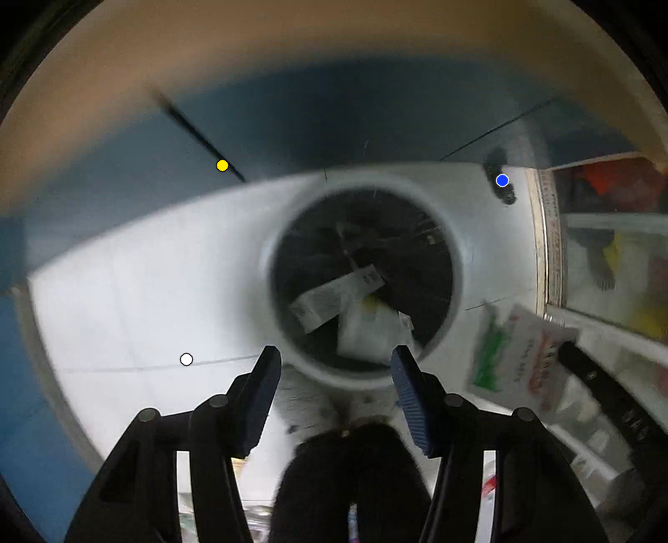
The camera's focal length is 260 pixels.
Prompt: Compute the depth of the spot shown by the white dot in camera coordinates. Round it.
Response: Approximately 58 cm.

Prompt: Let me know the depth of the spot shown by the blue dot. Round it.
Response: Approximately 56 cm.

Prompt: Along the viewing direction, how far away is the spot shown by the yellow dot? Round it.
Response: Approximately 32 cm.

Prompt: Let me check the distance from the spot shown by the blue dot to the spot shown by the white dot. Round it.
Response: Approximately 99 cm.

